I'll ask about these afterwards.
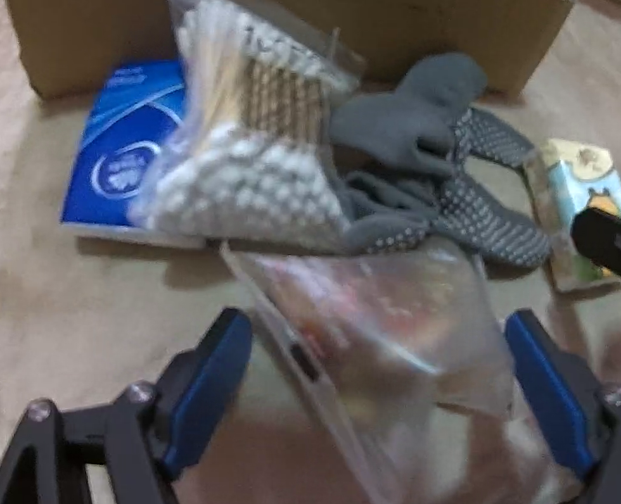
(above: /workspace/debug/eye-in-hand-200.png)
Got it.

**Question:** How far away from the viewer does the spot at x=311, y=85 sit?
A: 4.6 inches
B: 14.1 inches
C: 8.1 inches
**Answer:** A

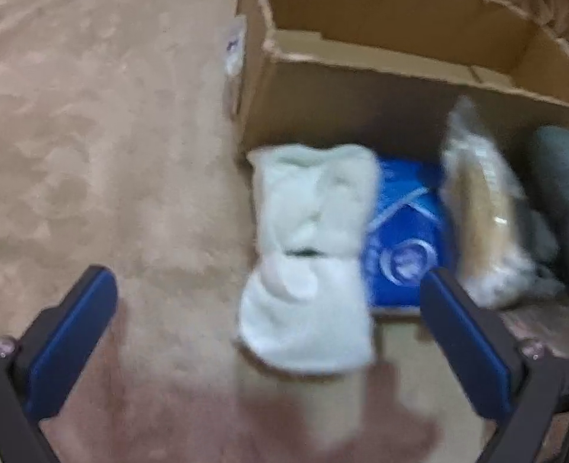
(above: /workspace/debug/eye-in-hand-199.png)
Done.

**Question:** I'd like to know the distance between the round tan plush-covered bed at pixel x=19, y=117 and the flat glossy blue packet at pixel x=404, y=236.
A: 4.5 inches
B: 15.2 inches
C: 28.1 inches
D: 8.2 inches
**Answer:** D

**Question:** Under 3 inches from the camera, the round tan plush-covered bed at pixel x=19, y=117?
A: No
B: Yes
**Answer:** A

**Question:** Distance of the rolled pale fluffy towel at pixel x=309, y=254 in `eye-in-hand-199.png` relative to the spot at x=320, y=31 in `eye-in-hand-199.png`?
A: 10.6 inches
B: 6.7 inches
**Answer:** B

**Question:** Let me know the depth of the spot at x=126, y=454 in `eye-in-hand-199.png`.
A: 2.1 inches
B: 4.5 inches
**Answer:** B

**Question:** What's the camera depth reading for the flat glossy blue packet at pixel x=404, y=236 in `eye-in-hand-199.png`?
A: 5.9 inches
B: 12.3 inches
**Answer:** A

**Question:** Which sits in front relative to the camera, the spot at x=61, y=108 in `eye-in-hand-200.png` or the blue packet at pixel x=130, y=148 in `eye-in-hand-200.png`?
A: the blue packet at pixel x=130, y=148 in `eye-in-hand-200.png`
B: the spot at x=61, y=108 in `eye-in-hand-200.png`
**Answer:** A

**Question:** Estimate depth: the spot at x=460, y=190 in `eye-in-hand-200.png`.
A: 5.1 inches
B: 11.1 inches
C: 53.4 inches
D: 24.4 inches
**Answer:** A

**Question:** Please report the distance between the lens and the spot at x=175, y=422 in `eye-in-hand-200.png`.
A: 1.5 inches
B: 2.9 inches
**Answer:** B

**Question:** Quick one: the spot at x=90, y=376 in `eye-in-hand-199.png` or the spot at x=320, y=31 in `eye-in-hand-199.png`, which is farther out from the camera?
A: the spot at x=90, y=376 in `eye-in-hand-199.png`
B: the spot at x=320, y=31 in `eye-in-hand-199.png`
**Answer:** B

